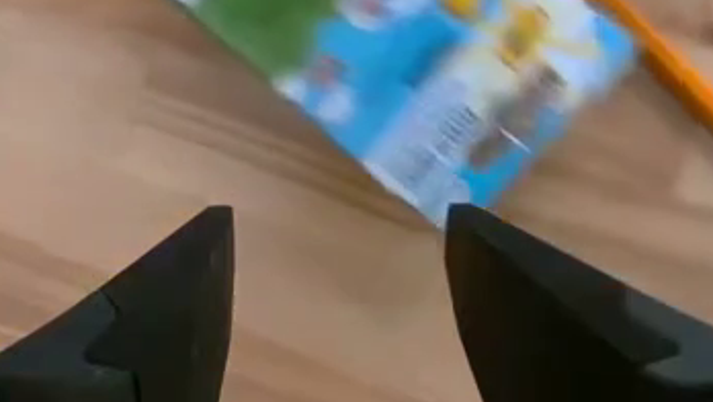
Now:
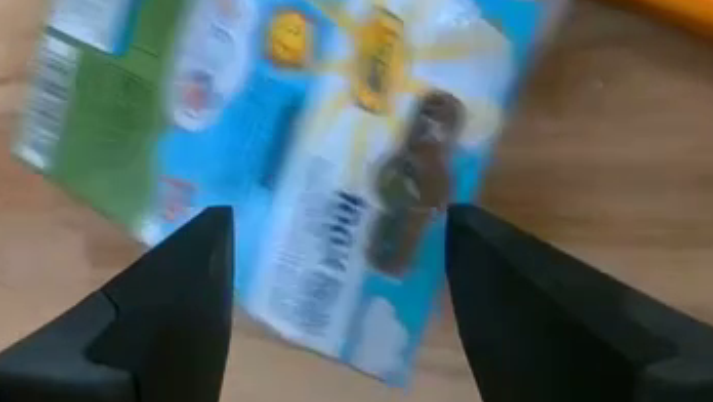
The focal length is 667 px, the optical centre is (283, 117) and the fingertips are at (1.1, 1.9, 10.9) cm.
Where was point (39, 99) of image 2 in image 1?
out of view
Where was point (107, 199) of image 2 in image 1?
[250, 49]
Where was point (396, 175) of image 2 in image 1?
[507, 111]
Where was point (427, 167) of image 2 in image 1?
[529, 112]
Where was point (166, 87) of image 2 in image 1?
out of view
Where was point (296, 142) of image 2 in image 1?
[443, 65]
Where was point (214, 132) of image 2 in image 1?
[376, 35]
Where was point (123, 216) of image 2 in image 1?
[265, 67]
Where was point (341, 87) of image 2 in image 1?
[490, 42]
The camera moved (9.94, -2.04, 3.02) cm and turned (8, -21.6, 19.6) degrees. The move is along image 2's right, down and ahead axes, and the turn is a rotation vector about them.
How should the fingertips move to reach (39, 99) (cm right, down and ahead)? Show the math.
In image 1: out of view, so can't triangulate
Estimated depth ≈ 16.5 cm
Right of the camera = (x − centre x) × depth / focal length = (39 − 283) × 16.5 / 667 = -6.0 cm
Down from the camera = (y − centre y) × depth / focal length = (99 − 117) × 16.5 / 667 = -0.4 cm
From the fingertips = (right, down, depth) − fingertips = (-6.0, -0.4, 16.5) − (1.1, 1.9, 10.9) = (-7.1, -2.3, 5.6) cm
Between the fingers? no
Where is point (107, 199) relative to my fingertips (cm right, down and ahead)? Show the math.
In image 1: (250, 49)
Lens distortion: small
Without the rotation = (250, 49) rotated by (-8, 21.6, -19.6) degrees = (498, 112)
Disparity in x = 498 − 107 = 391 px
Pixels from centre = 498 − 283 = 215 px
Depth = (focal length × move right − pixels from centre × move ahead) / disparity = (667 × 9.94 − 215 × 3.02) / 391 = (6629.98 − 649.3) / 391 = 5980.68 / 391 = 15.3 cm
Right of the camera = (x − centre x) × depth / focal length = (107 − 283) × 15.3 / 667 = -4.0 cm
Down from the camera = (y − centre y) × depth / focal length = (199 − 117) × 15.3 / 667 = 1.9 cm
From the fingertips = (right, down, depth) − fingertips = (-4.0, 1.9, 15.3) − (1.1, 1.9, 10.9) = (-5.1, 0.0, 4.4) cm
Between the fingers? no
